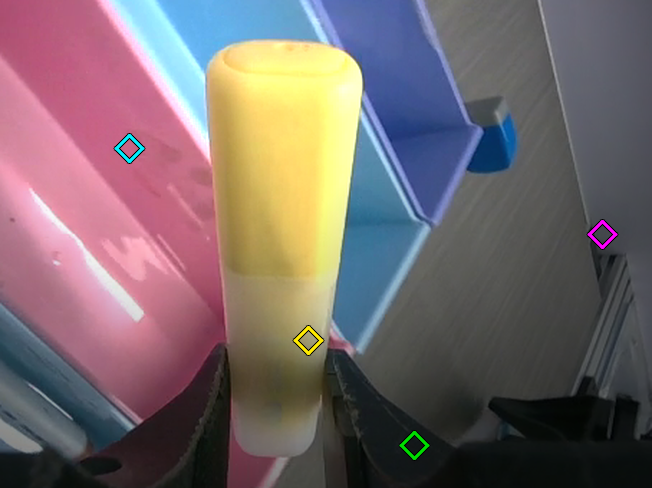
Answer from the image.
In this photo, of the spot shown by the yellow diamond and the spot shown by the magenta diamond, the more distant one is the spot shown by the magenta diamond.
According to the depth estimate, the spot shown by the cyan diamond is 196mm from the camera.
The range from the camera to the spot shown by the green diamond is 80mm.
